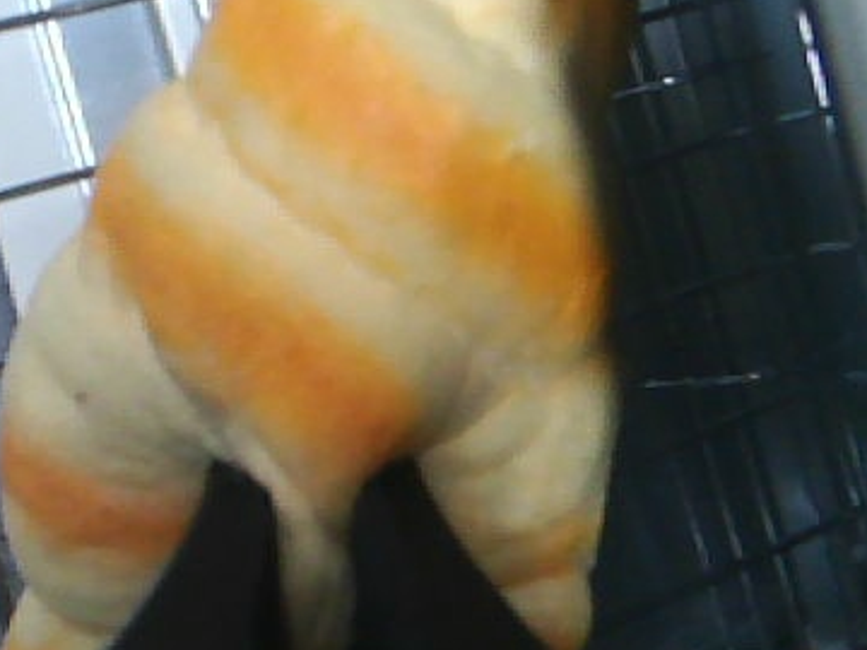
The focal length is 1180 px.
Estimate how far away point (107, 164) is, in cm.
11.6
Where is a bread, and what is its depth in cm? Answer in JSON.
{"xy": [331, 273], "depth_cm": 10.6}
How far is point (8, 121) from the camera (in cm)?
19.9
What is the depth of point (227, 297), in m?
0.107
